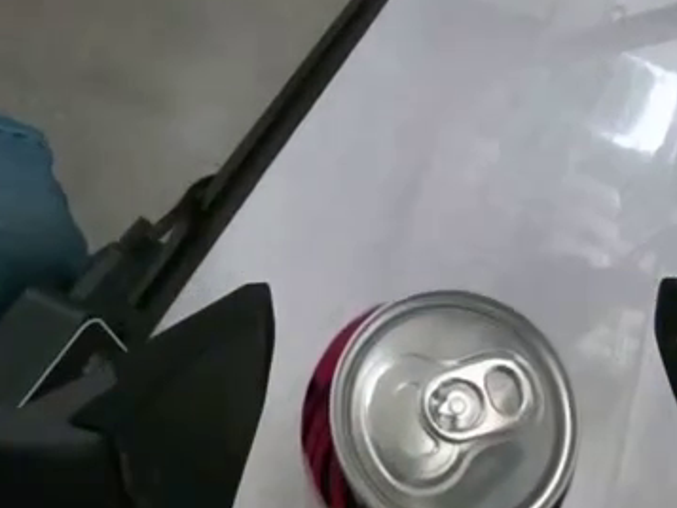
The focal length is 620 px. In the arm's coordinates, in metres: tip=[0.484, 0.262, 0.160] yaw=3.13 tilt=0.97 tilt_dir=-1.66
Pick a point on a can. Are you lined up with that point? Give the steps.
Can: at (439, 414)
Where the gripper would land, going straight down: (436, 383)
Error right in the image ~ 0.000 m
Error up in the image ~ -0.006 m
Image right, in the arm's axes = (cos(yaw), sin(yaw)) = (cos(3.13), sin(3.13)) = (-1.000, 0.012)
Image up, in the arm's axes = (-sin(yaw), cos(yaw)) = (-0.012, -1.000)
Move = error right * image right + error up * image up = 0.000 * (-1.000, 0.012) + (-0.006) * (-0.012, -1.000) = (0.000, 0.006) m
Goal = tip + move = (0.484, 0.262) + (0.000, 0.006) = (0.484, 0.268) m
Length of the move = sqrt(0.000**2 + 0.006**2) = 0.006 m
Lined up (within 0.02 m)? 0.006 < 0.02, so yes
